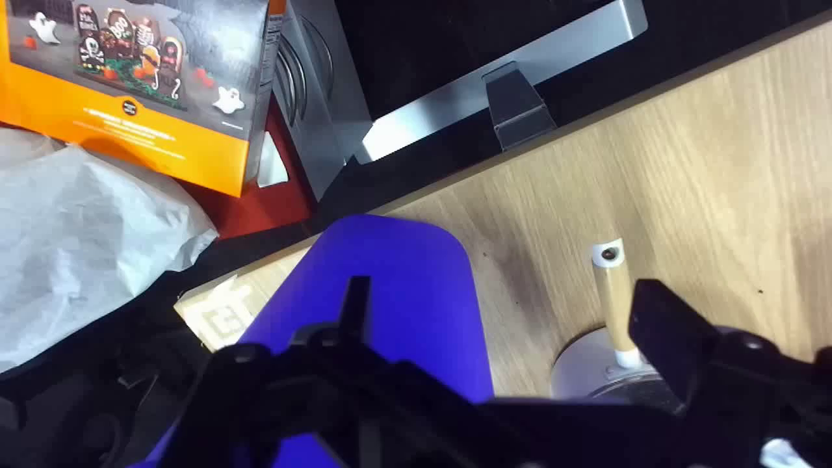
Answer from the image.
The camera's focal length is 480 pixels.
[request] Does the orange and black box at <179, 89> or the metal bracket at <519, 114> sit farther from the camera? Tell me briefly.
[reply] Farther: the metal bracket
